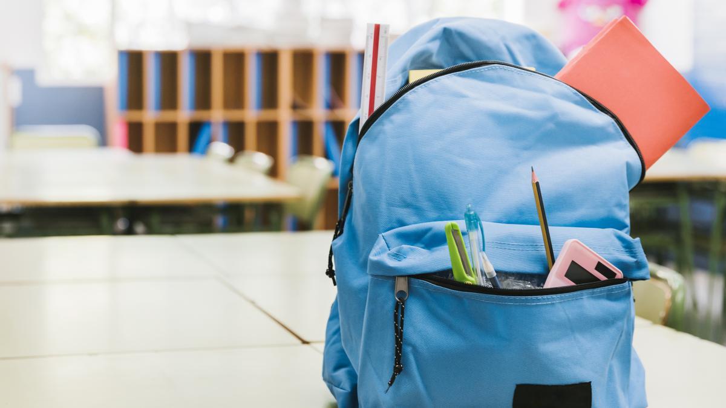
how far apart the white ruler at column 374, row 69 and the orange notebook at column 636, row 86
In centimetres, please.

28.9 cm.

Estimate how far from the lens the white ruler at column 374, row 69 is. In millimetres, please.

1296 mm.

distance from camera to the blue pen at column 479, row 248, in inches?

47.8 in.

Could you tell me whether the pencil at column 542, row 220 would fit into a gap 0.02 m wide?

Yes.

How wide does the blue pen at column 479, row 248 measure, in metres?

0.013 m.

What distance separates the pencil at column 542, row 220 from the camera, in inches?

48.8 in.

